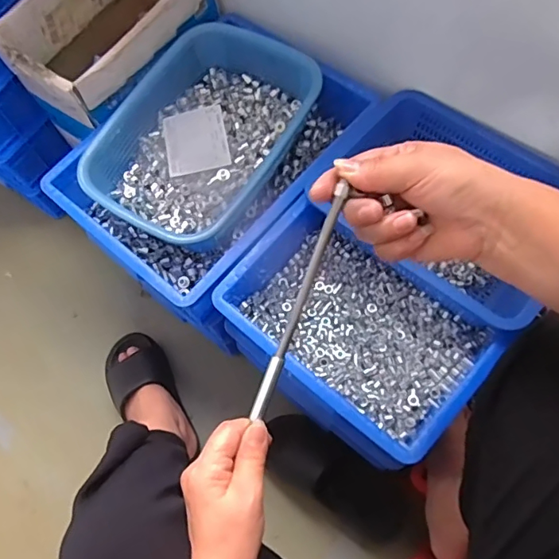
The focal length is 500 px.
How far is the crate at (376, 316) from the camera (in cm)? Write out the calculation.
Edge pixels: (268, 232), (471, 396)
Actual size ≈ 33.9 cm
Size in pixels = √((471 − 268)² + (396 − 232)²) = 261 px
Distance from the camera = focal length × actual size ÷ size in pixels = 500 × 33.9 ÷ 261 = 64.9 cm
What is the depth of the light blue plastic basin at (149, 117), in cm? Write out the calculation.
Edge pixels: (265, 37), (135, 227)
Actual size ≈ 34.1 cm
Size in pixels = √((265 − 135)² + (227 − 37)²) = 230 px
Distance from the camera = focal length × actual size ÷ size in pixels = 500 × 34.1 ÷ 230 = 74.1 cm
